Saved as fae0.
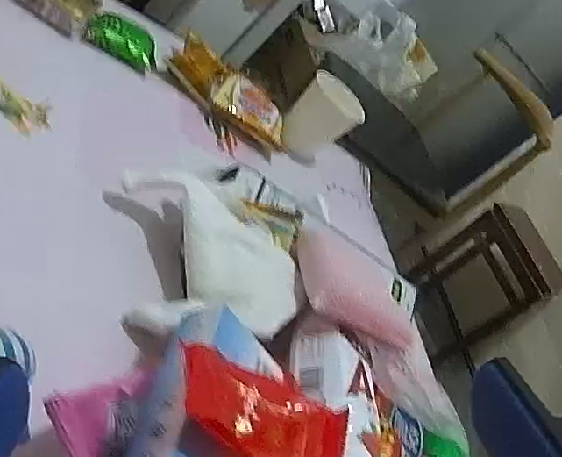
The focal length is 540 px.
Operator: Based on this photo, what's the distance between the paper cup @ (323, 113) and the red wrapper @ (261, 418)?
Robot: Around 0.40 m
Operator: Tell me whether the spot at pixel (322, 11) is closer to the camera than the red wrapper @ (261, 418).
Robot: No
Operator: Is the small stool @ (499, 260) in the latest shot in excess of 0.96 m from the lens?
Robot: Yes
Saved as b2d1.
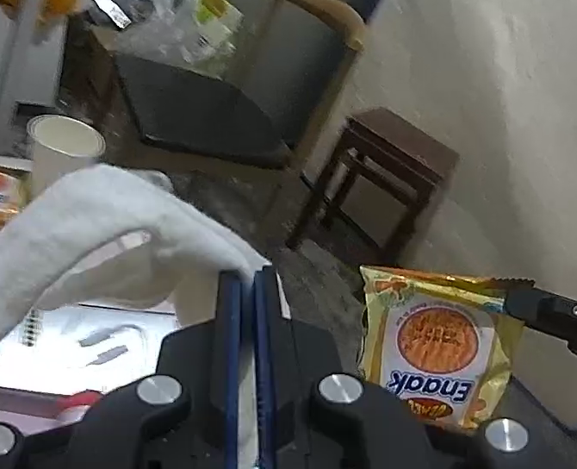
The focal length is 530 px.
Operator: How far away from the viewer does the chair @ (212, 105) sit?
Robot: Around 1.10 m
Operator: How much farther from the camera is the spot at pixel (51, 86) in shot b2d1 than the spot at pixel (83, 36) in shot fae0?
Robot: 1.03 m
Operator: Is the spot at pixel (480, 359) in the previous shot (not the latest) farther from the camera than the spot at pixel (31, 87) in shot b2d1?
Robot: Yes
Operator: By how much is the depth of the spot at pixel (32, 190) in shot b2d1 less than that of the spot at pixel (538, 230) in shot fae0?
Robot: 1.24 m
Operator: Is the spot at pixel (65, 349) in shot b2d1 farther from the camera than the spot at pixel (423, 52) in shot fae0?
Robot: No
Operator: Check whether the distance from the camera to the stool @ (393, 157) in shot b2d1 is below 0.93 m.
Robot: No
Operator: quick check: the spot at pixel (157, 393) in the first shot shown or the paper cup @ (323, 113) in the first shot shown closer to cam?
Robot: The spot at pixel (157, 393) in the first shot shown
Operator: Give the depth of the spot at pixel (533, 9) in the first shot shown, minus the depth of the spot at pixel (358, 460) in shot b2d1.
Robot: 1.54 m
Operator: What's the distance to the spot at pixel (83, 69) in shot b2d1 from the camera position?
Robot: Around 1.60 m
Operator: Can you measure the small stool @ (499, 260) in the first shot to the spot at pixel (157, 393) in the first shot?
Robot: Around 1.41 m
